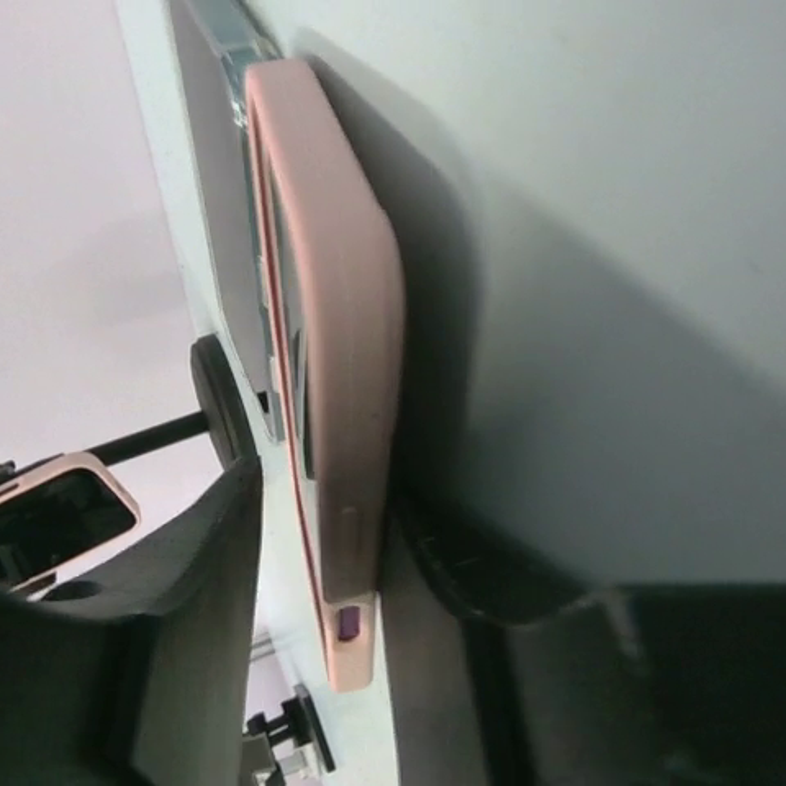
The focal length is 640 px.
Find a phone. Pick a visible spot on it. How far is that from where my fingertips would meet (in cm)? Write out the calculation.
Where the fingertips would meet: at (316, 470), depth ≈ 14.9 cm
Phone: at (331, 271), depth ≈ 8.1 cm
Forward = object depth - fingertip depth = 8.1 - 14.9 = -6.8 cm
Right of the fingertips ≈ 0.2 cm
Down from the fingertips ≈ -3.3 cm
Straight-line distance = √(forward² + right² + down²) = √((-6.8)² + 0.2² + (-3.3)²) = 7.6 cm
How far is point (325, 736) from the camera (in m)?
0.593
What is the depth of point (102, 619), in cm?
4.3
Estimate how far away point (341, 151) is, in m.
0.091
